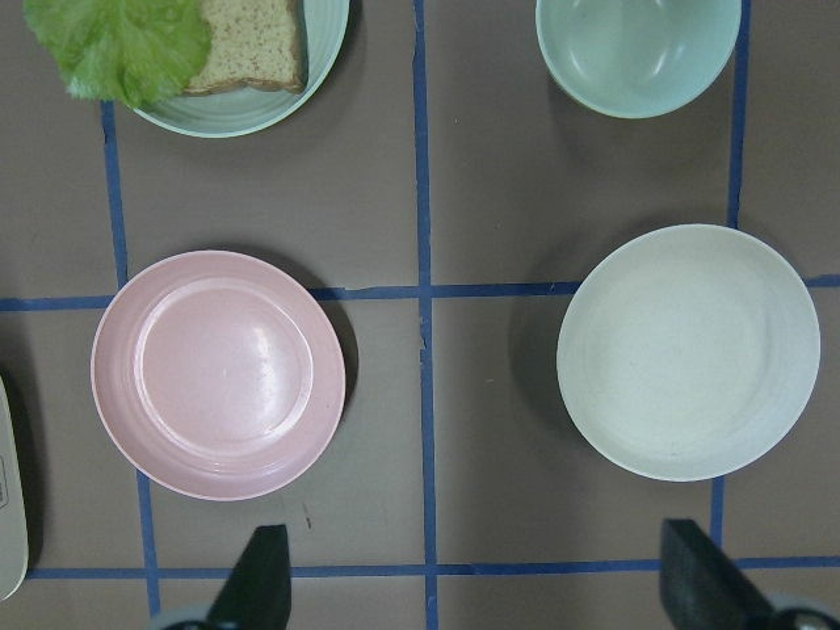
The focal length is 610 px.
For alignment with the cream plate at (689, 349), the direction of travel is right.
Measured against the claw, the pink plate at (219, 374) lies left.
Measured along the approach axis, the fingertips are short of the pink plate at (219, 374) by 336 millimetres.
